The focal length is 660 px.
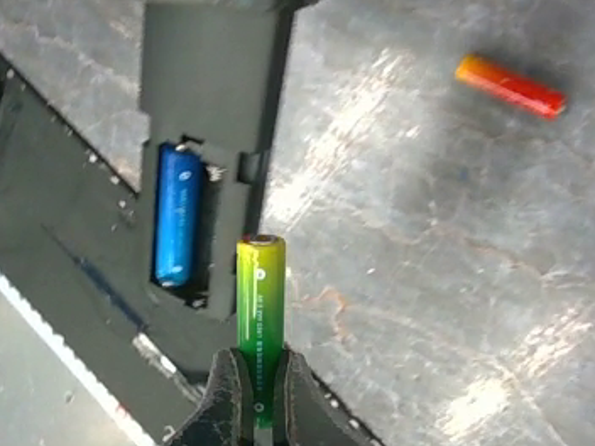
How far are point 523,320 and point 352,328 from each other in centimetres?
8.0

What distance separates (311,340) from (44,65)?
0.22m

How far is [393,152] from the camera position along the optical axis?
298 mm

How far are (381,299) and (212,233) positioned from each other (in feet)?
0.48

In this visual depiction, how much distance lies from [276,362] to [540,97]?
0.17m

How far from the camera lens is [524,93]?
0.859 feet

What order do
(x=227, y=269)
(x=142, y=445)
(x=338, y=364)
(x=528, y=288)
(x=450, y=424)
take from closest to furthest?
(x=227, y=269) < (x=528, y=288) < (x=450, y=424) < (x=338, y=364) < (x=142, y=445)

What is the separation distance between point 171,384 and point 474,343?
17.7 centimetres

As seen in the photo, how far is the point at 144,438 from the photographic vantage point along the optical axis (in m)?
0.40

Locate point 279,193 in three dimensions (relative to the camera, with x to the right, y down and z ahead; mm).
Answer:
(-9, -14, 327)

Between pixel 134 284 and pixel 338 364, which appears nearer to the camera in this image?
pixel 338 364

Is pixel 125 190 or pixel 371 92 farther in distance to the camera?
pixel 125 190

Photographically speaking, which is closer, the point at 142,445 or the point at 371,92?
the point at 371,92

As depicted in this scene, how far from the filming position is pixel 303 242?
326 mm

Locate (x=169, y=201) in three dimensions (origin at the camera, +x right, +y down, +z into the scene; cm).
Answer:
(-3.5, -0.6, 18.1)

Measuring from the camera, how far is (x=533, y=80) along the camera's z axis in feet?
0.88

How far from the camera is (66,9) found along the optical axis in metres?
0.36

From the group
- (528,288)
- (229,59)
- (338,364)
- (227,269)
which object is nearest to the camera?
(229,59)

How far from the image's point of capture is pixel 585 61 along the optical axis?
0.26 metres

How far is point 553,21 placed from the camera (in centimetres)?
26.2

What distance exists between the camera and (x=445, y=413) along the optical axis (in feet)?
1.01

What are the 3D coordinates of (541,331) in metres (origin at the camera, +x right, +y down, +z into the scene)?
(0.105, 0.047, 0.283)

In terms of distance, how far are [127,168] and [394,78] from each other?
0.516 ft
